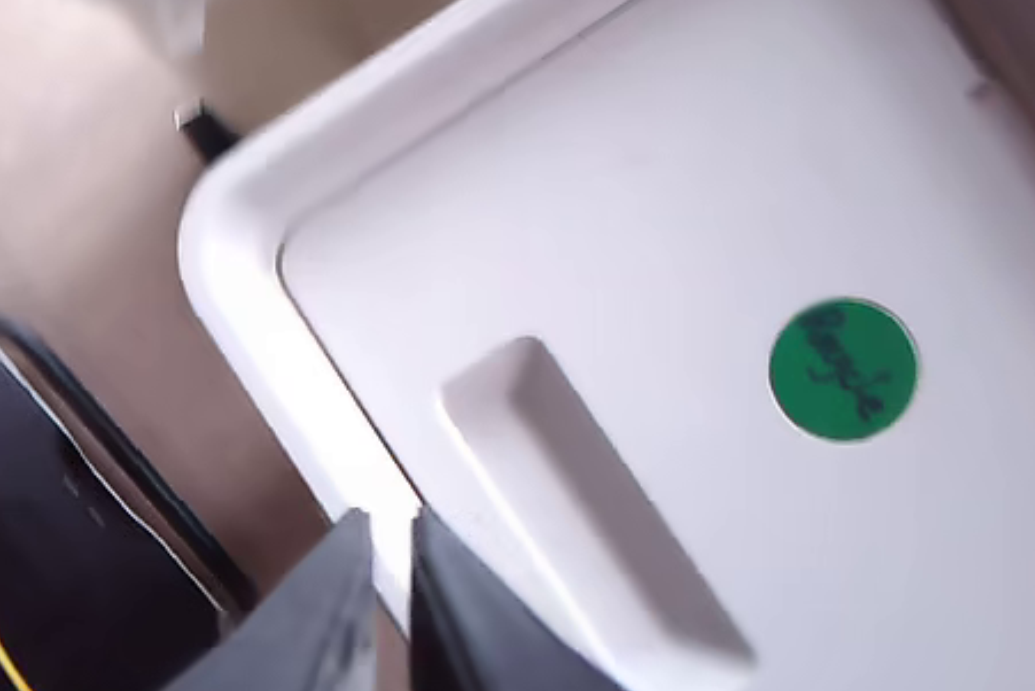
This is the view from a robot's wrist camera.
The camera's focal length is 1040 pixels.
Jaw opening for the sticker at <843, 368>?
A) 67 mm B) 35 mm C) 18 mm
B
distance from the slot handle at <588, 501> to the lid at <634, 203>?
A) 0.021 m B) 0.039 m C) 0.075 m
C
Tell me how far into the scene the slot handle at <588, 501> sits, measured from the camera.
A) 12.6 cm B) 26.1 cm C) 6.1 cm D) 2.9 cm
B
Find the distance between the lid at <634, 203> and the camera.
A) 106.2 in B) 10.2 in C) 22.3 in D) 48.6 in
B
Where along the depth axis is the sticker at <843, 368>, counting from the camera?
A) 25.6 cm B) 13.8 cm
A
